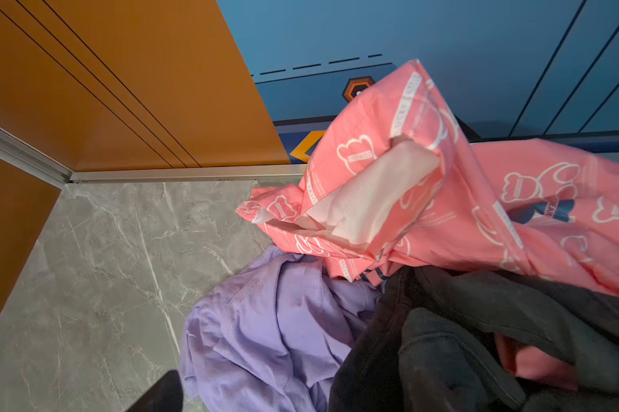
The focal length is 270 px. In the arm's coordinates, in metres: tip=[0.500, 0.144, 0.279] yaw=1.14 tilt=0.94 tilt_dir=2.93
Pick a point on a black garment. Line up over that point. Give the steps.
Black garment: pixel (431, 410)
Where the gripper would land: (342, 373)
Error right in the image: about 0.042 m
Error up in the image: about -0.006 m
Image right, in the arm's axes = (cos(yaw), sin(yaw)) = (cos(1.14), sin(1.14)) = (0.418, 0.909)
Image up, in the arm's axes = (-sin(yaw), cos(yaw)) = (-0.909, 0.418)
Move = error right * image right + error up * image up = 0.042 * (0.418, 0.909) + (-0.006) * (-0.909, 0.418) = (0.023, 0.036) m
New position = tip + move = (0.500, 0.144) + (0.023, 0.036) = (0.523, 0.180) m
Distance to move = sqrt(0.023^2 + 0.036^2) = 0.043 m
Lined up before moving (within 0.02 m)? 0.043 >= 0.02, so no
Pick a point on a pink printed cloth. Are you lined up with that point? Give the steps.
Pink printed cloth: pixel (402, 195)
Where the gripper would land: (342, 373)
Error right in the image: about 0.054 m
Error up in the image: about 0.094 m
Image right, in the arm's axes = (cos(yaw), sin(yaw)) = (cos(1.14), sin(1.14)) = (0.418, 0.909)
Image up, in the arm's axes = (-sin(yaw), cos(yaw)) = (-0.909, 0.418)
Move = error right * image right + error up * image up = 0.054 * (0.418, 0.909) + 0.094 * (-0.909, 0.418) = (-0.063, 0.088) m
New position = tip + move = (0.500, 0.144) + (-0.063, 0.088) = (0.437, 0.232) m
Distance to move = sqrt((-0.063)^2 + 0.088^2) = 0.108 m
Lined up (within 0.02 m)? 0.108 >= 0.02, so no
